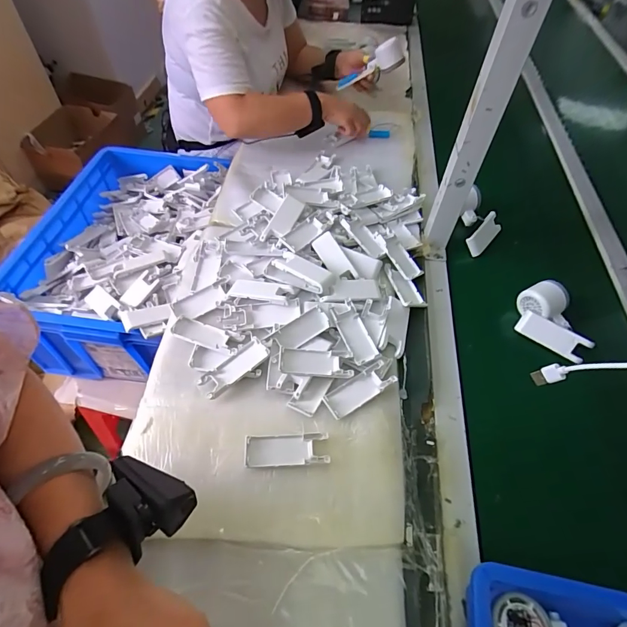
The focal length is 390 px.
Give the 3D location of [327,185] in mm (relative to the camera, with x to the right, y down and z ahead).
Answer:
(26, -245, 736)

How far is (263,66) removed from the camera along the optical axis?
909 mm

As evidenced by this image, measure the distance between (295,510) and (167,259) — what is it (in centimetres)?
51.5

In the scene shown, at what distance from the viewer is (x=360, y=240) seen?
2.244ft

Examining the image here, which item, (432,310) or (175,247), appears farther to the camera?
(175,247)

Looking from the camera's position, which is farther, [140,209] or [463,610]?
[140,209]

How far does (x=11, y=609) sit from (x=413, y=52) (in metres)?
1.467

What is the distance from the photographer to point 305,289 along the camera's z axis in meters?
0.609

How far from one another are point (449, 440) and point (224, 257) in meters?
0.444

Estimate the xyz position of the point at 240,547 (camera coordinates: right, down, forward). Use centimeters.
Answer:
(-8.2, 26.2, 43.3)

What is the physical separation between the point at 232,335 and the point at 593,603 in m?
0.513

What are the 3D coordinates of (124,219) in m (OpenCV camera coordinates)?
(-0.440, -0.217, 0.891)

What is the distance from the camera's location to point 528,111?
0.911 metres

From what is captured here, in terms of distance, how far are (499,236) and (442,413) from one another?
40.5cm

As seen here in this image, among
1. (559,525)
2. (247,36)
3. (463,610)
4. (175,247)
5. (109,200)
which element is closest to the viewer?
(463,610)

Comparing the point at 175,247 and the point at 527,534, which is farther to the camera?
the point at 175,247

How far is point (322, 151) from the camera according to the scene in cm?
86.3

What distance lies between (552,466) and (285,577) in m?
0.401

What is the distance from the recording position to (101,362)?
29.47 inches

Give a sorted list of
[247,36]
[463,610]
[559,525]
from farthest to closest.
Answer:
[247,36] > [559,525] > [463,610]

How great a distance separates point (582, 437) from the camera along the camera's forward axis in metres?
0.555

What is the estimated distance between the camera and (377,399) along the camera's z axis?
53.5cm

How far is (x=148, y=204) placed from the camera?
0.904 metres
